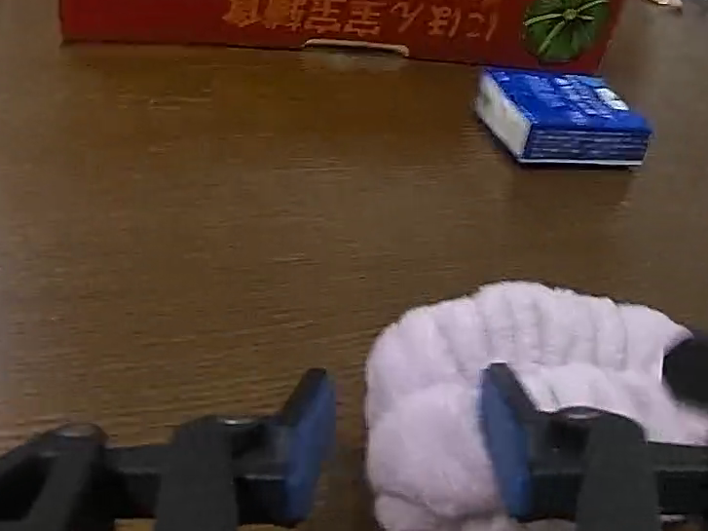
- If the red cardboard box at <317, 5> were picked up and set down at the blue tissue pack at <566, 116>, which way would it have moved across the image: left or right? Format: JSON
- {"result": "right"}
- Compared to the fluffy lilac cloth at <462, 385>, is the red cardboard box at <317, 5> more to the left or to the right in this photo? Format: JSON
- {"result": "left"}
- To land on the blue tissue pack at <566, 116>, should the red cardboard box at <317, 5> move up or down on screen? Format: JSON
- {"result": "down"}
